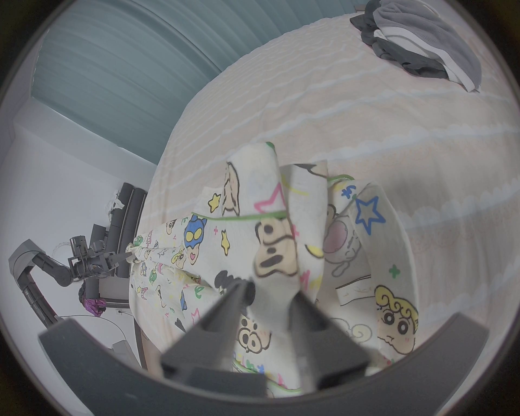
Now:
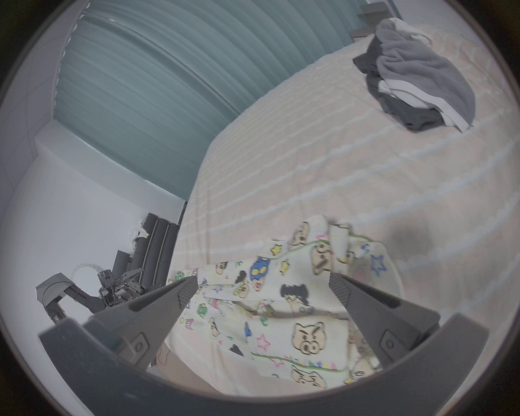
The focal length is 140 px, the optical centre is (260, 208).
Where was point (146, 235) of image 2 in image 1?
[122, 206]
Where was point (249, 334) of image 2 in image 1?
[184, 307]
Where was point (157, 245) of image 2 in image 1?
[133, 216]
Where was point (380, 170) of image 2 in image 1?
[371, 102]
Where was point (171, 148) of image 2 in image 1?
[148, 110]
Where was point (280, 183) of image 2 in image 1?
[245, 124]
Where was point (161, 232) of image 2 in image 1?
[137, 202]
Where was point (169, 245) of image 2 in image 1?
hidden
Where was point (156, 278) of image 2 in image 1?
hidden
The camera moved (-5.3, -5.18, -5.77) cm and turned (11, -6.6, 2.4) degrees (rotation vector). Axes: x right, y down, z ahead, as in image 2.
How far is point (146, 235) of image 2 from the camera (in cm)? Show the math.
In image 1: (122, 206)
Lens distortion: too large to triangulate
Estimated depth ≈ 155.6 cm
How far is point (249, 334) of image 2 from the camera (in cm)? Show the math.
In image 1: (184, 307)
Lens distortion: too large to triangulate
Estimated depth ≈ 17.6 cm
